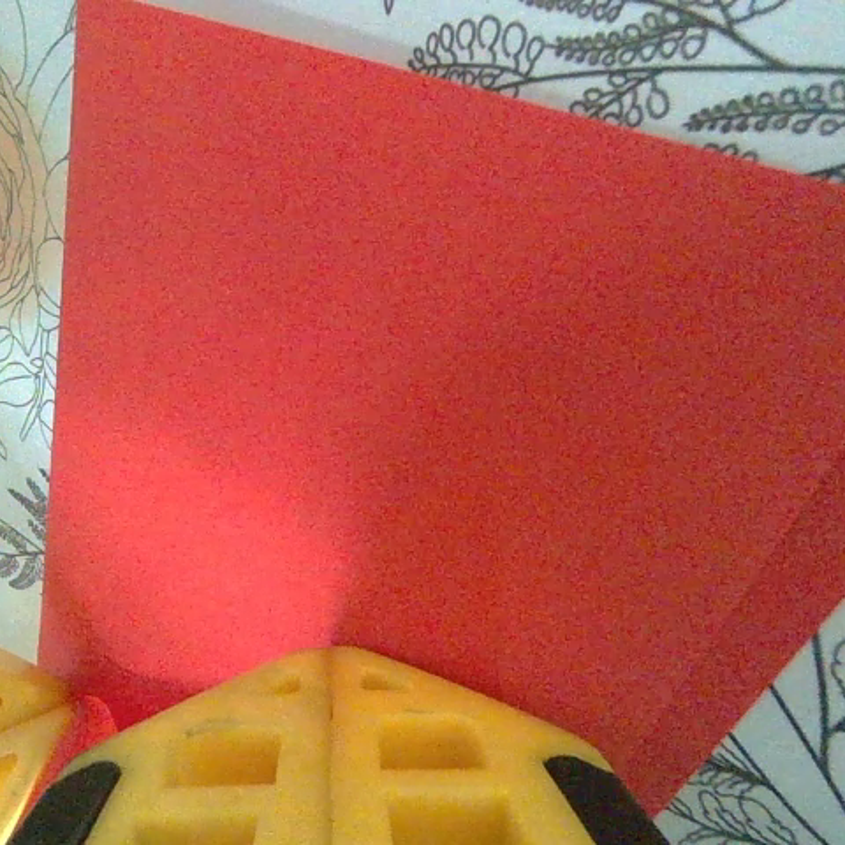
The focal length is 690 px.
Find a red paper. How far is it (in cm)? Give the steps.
Pixel: (483, 388)
Endpoints: (417, 664), (509, 101)
Size in pixels = sqrt((509 - 417)^2 + (664 - 101)^2) = 570 px
True size ≈ 6.3 cm
Depth = focal length * true size / size in pixels = 690 * 6.3 / 570 = 7.6 cm
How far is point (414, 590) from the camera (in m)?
0.08
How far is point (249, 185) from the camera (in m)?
0.08
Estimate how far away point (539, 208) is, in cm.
6.3
